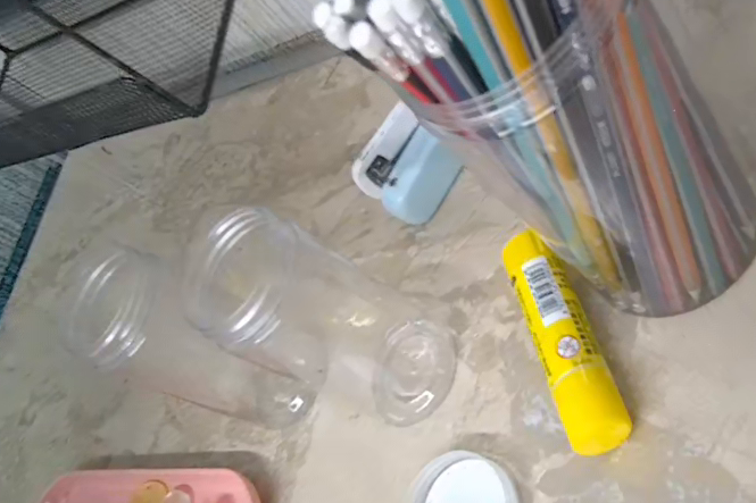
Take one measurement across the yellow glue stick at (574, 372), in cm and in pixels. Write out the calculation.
True size ≈ 10.0 cm
Edge pixels: (516, 235), (608, 450)
Size in pixels = √((608 - 516)² + (450 - 235)²) = 234 px
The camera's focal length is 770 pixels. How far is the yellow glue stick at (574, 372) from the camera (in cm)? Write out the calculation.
Depth = focal length × true size / size in pixels = 770 × 10.0 / 234 = 32.9 cm
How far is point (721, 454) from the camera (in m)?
0.288
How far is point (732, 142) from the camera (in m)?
0.292
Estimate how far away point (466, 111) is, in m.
0.218
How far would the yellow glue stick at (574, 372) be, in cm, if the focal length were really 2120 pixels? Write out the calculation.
Depth = focal length × true size / size in pixels = 2120 × 10.0 / 234 = 90.6 cm
